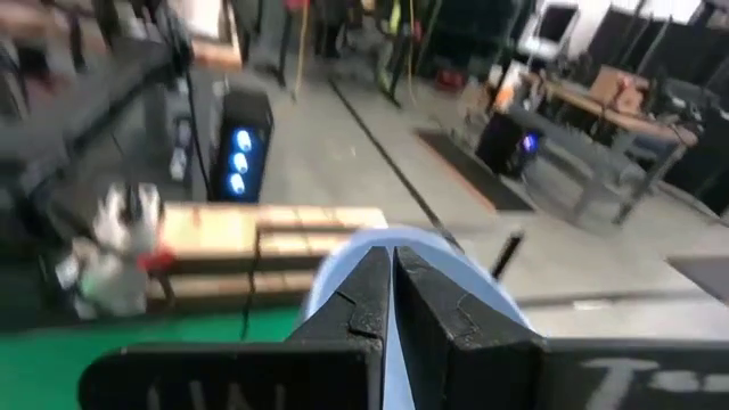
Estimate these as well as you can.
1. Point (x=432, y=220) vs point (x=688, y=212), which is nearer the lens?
point (x=432, y=220)
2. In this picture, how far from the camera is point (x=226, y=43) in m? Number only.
1.18
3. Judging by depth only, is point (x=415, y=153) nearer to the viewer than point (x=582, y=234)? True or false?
False.
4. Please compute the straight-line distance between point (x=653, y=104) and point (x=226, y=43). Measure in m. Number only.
2.76
